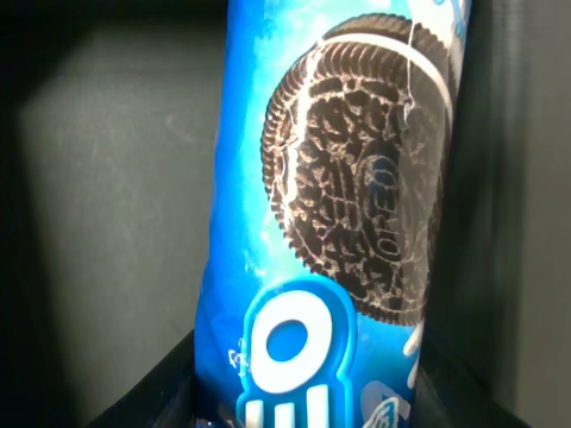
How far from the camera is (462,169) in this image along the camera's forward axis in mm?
167

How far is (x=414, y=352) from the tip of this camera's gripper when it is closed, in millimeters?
36

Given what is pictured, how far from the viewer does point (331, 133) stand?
0.062 metres

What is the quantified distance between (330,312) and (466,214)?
134 mm

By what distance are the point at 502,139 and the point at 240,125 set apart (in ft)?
0.478

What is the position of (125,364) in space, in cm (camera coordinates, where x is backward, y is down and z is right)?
(-16.9, 6.5, -6.9)

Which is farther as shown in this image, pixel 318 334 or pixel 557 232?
pixel 557 232

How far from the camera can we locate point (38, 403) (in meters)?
0.168

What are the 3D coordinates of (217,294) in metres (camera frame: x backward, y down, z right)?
(-0.068, 0.014, -0.012)

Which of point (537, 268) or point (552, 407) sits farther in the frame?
point (552, 407)

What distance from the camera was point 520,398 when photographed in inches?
7.73

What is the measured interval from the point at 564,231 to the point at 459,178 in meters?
0.061

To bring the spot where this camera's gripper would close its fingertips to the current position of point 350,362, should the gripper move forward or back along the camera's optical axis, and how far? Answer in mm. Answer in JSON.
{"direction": "back", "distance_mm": 32}

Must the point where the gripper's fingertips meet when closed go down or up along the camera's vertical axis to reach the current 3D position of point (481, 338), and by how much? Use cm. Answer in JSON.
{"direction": "down", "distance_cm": 2.6}

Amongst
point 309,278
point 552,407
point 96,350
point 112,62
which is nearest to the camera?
point 309,278

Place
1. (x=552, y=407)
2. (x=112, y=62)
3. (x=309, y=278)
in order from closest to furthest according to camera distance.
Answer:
(x=309, y=278)
(x=112, y=62)
(x=552, y=407)

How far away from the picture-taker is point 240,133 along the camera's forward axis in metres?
0.066

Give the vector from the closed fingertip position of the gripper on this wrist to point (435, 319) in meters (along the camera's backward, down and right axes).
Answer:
(-0.086, 0.016, 0.068)

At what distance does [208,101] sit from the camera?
0.150 m

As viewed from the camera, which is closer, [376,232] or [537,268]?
[376,232]

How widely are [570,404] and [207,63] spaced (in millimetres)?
249

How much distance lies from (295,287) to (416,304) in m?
0.021

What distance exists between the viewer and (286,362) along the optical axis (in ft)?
0.207

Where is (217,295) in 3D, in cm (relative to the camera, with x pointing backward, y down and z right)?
(-6.8, 1.4, -1.2)

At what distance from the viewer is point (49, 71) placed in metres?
0.144

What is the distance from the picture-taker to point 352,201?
0.202 ft
